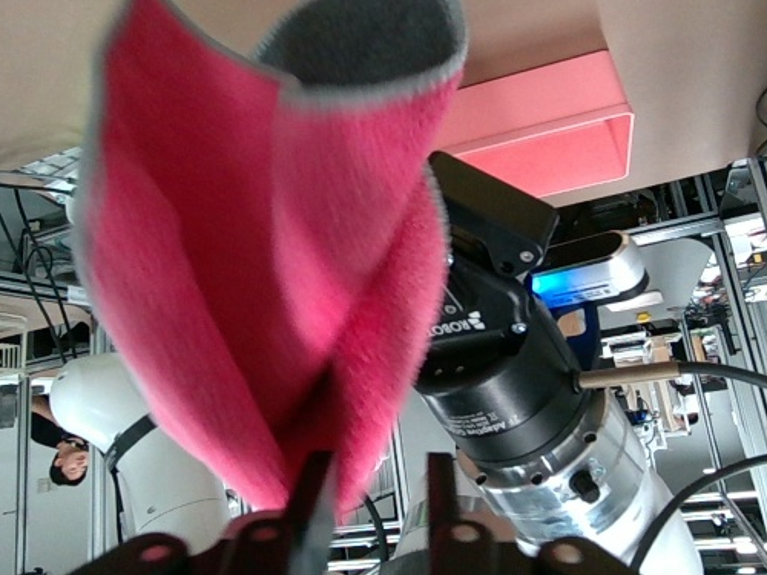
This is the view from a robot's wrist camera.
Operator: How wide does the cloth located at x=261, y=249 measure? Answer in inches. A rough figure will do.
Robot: roughly 4in
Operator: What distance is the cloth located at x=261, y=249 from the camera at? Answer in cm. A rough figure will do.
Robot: Around 15cm.
